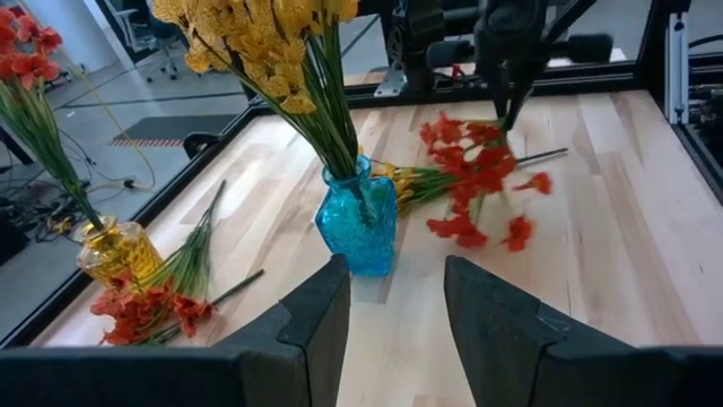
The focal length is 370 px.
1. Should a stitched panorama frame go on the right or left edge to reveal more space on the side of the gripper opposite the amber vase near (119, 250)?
right
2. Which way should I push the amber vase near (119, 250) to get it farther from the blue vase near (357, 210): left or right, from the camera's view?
left
